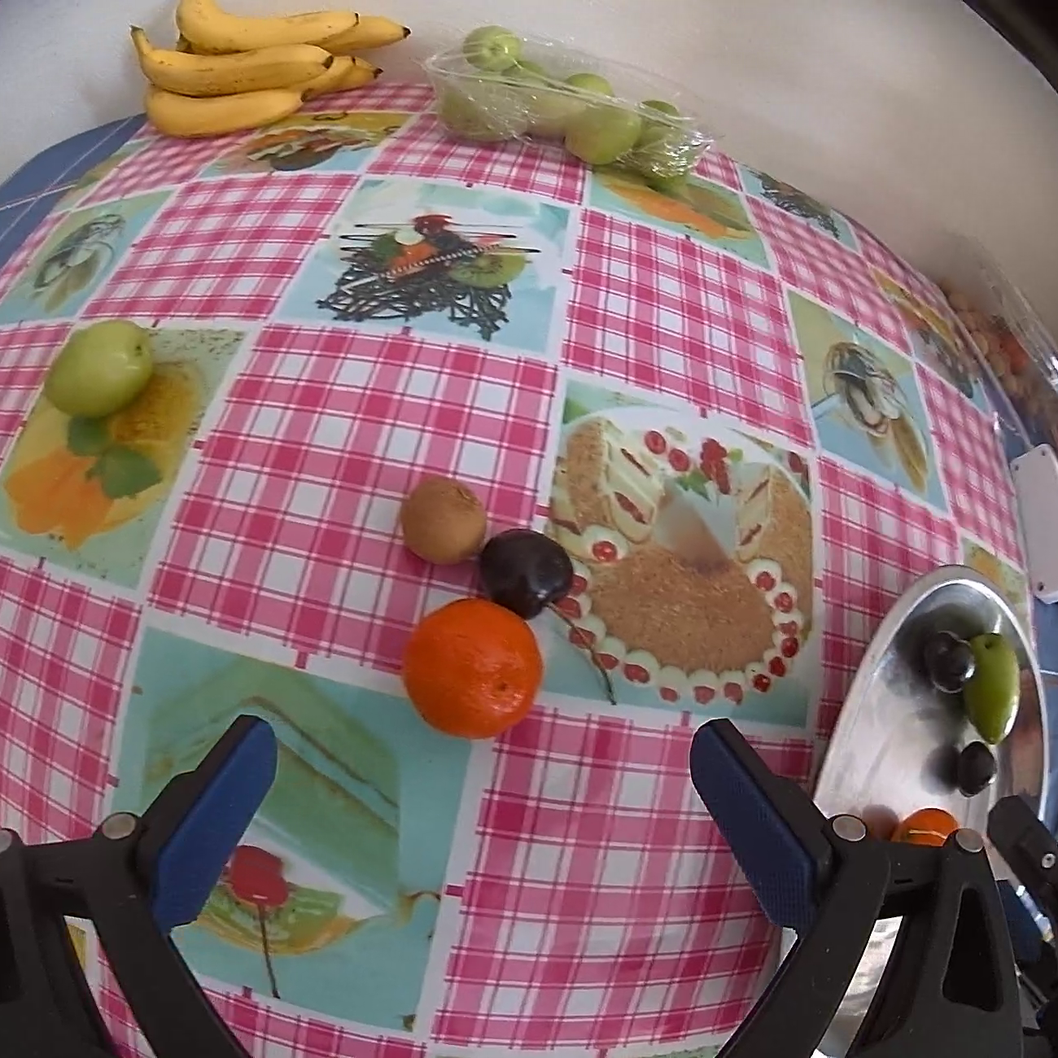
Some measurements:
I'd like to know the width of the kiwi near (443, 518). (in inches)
~1 in

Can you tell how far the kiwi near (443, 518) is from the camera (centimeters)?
~14 cm

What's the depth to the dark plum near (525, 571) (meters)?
~0.14 m

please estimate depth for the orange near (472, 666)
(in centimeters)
~12 cm

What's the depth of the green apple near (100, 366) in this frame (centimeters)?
~13 cm

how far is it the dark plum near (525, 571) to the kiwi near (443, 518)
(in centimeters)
~3 cm

